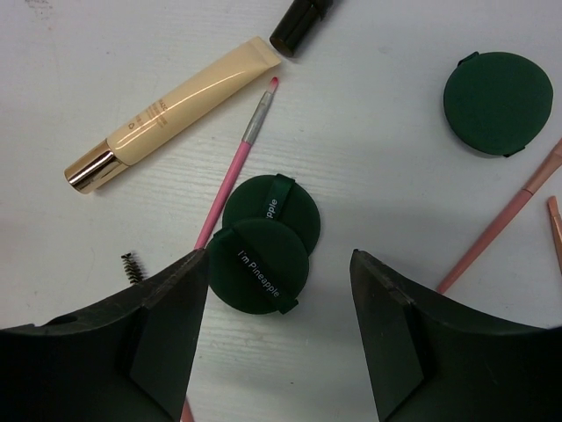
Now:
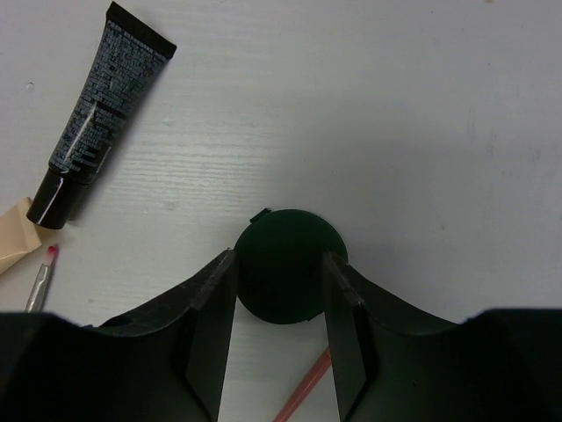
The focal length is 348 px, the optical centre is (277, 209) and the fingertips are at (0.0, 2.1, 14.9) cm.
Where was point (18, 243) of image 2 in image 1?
[257, 60]
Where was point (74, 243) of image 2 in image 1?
[292, 78]
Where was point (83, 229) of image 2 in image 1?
[302, 66]
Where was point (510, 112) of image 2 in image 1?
out of view
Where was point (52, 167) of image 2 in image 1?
out of view
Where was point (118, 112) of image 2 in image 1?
out of view
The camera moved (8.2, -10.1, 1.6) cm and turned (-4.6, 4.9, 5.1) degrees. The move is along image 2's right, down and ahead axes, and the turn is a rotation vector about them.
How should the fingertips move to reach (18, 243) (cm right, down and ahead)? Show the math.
Same point in image 1: (257, 60)
Lens distortion: small
Corrected for the turn = (257, 60) rotated by (4.6, -4.9, -5.1) degrees = (210, 28)
Disparity in y = 28 − 243 = -215 px
Pixels from centre = 28 − 209 = -181 px
Depth = (focal length × move down − pixels from centre × move ahead) / disparity = (348 × (-10.1) − (-181) × 1.6) / (-215) = (-3514.8 − (-289.6)) / (-215) = -3225.2 / (-215) = 15.0 cm
Right of the camera ≈ -11.4 cm
Down from the camera ≈ 1.5 cm
Offset = (right, down, depth) − fingertips = (-11.4, 1.5, 15.0) − (0.0, 2.1, 14.9) = (-11.4, -0.6, 0.1) cm
Would closing now pinch that exact spot? no
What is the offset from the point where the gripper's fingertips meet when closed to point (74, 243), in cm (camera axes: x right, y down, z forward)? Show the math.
Same point in image 1: (292, 78)
Lens distortion: small
Corrected for the turn = (292, 78) rotated by (4.6, -4.9, -5.1) degrees = (249, 45)
Disparity in y = 45 − 243 = -198 px
Pixels from centre = 45 − 209 = -164 px
Depth = (focal length × move down − pixels from centre × move ahead) / disparity = (348 × (-10.1) − (-164) × 1.6) / (-198) = (-3514.8 − (-262.4)) / (-198) = -3252.4 / (-198) = 16.4 cm
Right of the camera = (x − centre x) × depth / focal length = (74 − 277) × 16.4 / 348 = -9.6 cm
Down from the camera = (y − centre y) × depth / focal length = (243 − 209) × 16.4 / 348 = 1.6 cm
Offset = (right, down, depth) − fingertips = (-9.6, 1.6, 16.4) − (0.0, 2.1, 14.9) = (-9.6, -0.5, 1.5) cm
Would closing now pinch that exact spot? no
